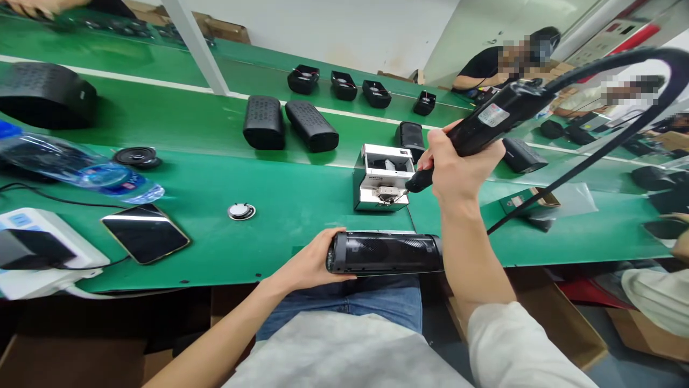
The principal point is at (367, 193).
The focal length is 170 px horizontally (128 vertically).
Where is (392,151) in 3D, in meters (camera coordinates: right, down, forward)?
(0.063, -0.140, 0.424)

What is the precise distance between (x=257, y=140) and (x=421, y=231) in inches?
22.40

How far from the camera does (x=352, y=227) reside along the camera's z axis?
434 millimetres

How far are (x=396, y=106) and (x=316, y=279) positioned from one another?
1.085 meters

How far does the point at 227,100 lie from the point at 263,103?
0.905 feet

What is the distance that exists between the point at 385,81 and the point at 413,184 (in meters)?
1.289

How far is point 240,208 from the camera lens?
1.227ft

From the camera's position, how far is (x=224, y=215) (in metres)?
0.384

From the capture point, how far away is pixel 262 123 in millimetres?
463

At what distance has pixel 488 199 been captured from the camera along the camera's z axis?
63.2 centimetres

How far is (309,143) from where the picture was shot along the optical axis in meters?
0.507

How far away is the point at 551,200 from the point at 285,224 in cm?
76.8

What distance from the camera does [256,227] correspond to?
0.378 m

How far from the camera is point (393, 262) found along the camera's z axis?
0.320m

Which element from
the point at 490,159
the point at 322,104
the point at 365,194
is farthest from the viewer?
the point at 322,104

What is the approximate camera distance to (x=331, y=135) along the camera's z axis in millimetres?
518

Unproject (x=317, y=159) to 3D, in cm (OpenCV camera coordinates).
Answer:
(-17.5, -15.5, 58.6)

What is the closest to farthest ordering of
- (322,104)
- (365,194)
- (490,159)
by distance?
1. (490,159)
2. (365,194)
3. (322,104)

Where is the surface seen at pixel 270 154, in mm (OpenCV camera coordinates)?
(-303, -163, 530)

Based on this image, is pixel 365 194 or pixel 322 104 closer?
pixel 365 194

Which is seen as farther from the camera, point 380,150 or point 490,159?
point 380,150

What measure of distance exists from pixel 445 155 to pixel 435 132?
42 millimetres
